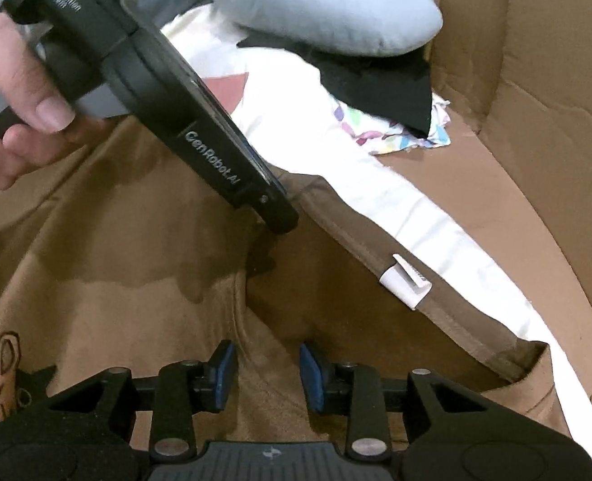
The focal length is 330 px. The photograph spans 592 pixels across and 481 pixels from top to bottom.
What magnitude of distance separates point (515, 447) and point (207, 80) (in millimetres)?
303

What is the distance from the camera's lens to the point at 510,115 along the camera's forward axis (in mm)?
274

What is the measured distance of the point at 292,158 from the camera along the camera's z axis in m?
0.23

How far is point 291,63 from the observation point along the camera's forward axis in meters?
0.26

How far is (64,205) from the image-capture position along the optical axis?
19.8cm

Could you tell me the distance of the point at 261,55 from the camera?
0.27 meters

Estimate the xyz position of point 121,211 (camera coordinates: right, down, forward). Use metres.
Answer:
(-0.111, -0.021, 0.198)

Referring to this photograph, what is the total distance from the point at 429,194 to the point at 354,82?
4.86 inches

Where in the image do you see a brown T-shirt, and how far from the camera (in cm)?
[132,289], 16.1 cm

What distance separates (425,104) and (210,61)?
20.7 cm

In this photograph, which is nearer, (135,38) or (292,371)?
(135,38)

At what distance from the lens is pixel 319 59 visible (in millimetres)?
284

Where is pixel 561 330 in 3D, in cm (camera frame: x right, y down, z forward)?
(19.2, 5.9, 18.2)

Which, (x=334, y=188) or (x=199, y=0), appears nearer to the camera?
(x=334, y=188)

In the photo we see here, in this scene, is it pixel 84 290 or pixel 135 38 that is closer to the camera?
pixel 135 38

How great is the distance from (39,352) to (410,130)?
328 mm

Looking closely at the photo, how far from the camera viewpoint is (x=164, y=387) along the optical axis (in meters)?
0.08

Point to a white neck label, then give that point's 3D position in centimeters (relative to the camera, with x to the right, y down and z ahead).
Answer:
(406,282), at (5.7, 2.1, 16.8)

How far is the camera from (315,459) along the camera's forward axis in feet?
0.17
